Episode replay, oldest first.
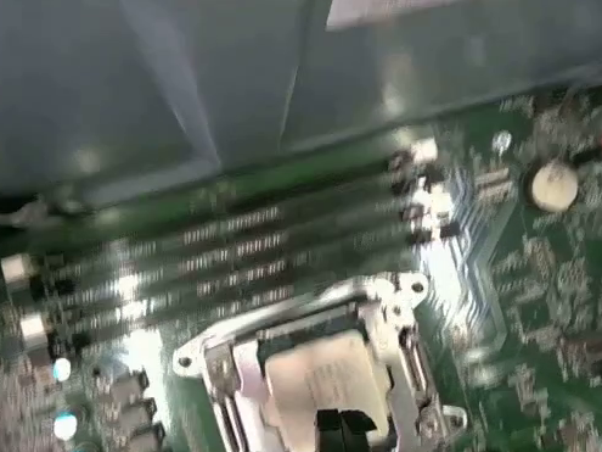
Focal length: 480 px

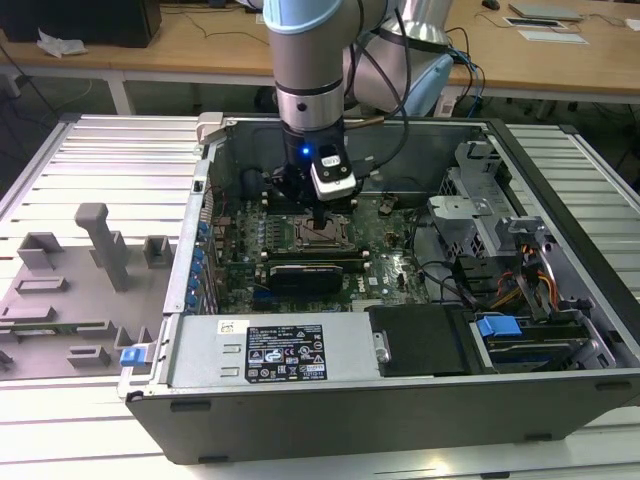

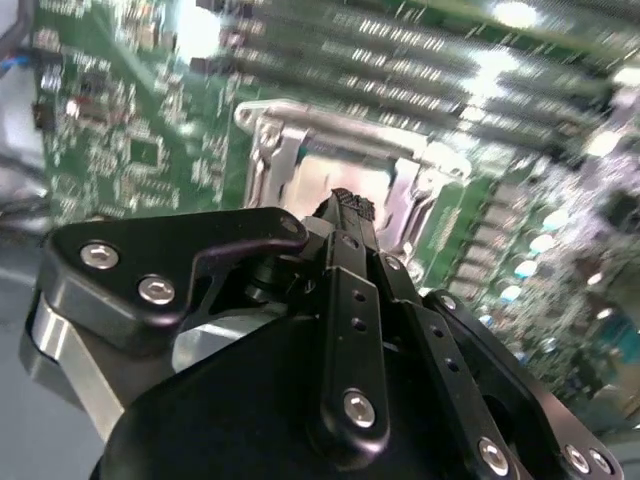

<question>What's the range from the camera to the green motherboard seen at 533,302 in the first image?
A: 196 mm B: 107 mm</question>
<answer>A</answer>
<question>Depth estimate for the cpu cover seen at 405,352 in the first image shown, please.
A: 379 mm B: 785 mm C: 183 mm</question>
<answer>C</answer>
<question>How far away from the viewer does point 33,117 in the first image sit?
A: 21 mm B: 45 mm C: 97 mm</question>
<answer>C</answer>
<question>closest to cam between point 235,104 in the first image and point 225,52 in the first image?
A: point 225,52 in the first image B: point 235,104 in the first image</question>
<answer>A</answer>
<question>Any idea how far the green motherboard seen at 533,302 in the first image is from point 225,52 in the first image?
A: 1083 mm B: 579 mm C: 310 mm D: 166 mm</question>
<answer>D</answer>
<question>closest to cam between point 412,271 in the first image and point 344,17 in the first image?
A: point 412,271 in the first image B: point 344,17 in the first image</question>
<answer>B</answer>
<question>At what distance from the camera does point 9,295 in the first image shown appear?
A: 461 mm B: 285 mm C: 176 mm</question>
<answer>C</answer>
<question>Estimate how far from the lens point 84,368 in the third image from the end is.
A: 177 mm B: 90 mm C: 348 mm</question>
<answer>A</answer>
